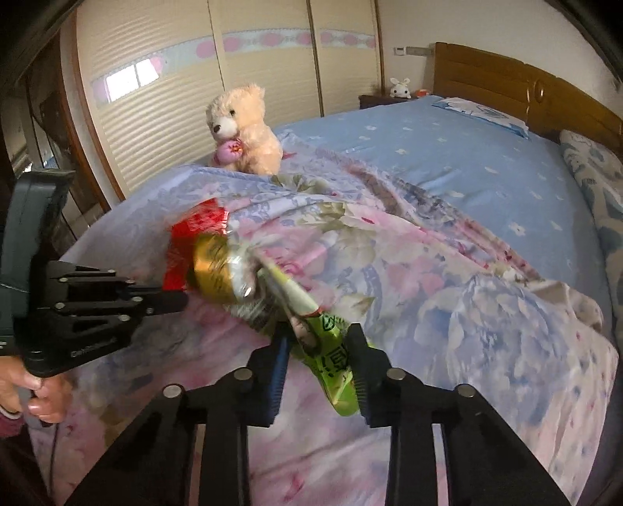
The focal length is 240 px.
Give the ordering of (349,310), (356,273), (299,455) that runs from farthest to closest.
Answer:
(356,273) > (349,310) > (299,455)

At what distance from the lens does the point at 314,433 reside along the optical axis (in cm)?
11.4

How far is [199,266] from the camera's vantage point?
4.66 inches

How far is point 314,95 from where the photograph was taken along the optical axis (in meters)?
1.47

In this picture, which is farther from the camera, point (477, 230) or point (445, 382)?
point (477, 230)

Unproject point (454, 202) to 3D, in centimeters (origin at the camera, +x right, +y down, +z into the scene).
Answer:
(26.0, -12.3, 39.1)

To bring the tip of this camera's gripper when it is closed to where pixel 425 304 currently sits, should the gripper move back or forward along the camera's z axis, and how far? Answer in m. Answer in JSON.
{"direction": "forward", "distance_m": 0.036}

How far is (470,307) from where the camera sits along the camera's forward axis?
157 millimetres

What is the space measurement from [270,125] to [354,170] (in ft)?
4.18

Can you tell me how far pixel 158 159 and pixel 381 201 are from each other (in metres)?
1.28

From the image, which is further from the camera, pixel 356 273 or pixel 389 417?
pixel 356 273

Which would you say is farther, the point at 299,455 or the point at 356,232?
the point at 356,232

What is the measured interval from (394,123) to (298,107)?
976 millimetres

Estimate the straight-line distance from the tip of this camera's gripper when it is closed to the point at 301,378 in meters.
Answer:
0.04

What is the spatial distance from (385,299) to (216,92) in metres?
1.48

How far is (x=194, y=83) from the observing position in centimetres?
89.9

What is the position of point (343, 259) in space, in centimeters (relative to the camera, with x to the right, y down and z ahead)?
(2.3, -0.7, 20.8)

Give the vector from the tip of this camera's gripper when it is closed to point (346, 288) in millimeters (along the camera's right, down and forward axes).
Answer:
(22, -20, 56)

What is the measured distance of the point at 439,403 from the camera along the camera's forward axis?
6.0 cm

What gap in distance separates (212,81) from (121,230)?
120.3 centimetres

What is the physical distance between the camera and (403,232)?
0.23m

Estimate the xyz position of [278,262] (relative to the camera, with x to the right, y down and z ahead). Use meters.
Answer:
(-0.034, -0.004, 0.213)

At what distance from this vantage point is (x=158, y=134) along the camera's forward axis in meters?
0.94

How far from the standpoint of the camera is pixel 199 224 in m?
0.16

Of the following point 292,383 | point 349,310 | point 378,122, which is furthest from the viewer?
point 378,122

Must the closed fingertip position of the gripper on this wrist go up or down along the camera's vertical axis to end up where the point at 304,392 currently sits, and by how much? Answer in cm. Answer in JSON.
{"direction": "down", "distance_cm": 4.0}

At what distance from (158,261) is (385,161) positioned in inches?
20.80
